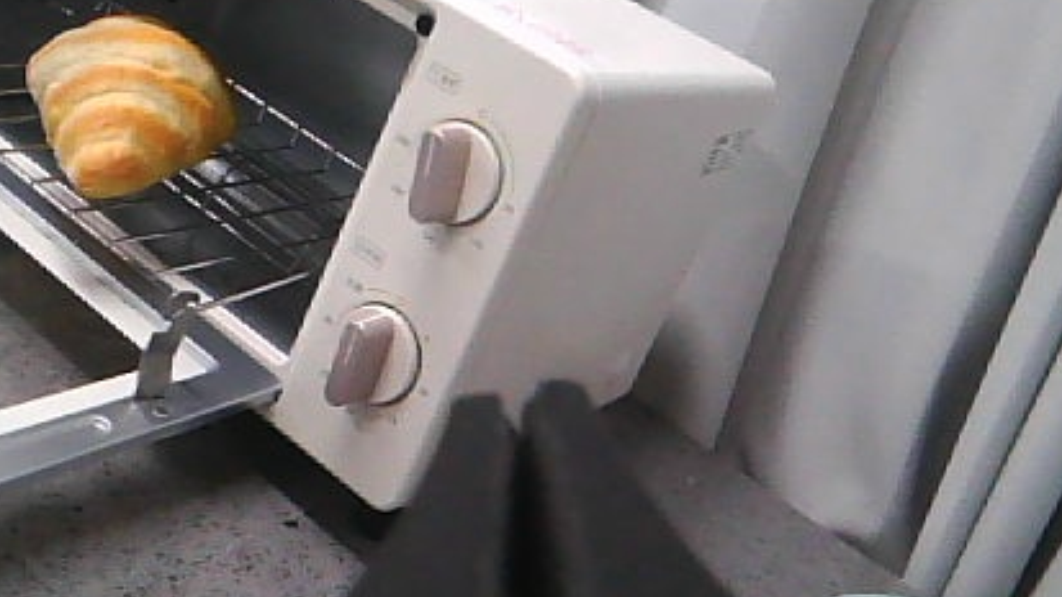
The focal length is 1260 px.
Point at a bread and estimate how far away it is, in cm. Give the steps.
Pixel: (135, 104)
Opposite edges: (46, 137), (209, 60)
Span in pixels = sqrt((209 - 46)**2 + (137 - 60)**2) = 180 px
True span ~ 7.1 cm
Depth = focal length * true span / span in pixels = 1260 * 7.1 / 180 = 49.7 cm
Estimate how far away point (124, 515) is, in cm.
43.8
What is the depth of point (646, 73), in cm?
46.0
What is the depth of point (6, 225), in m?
0.511
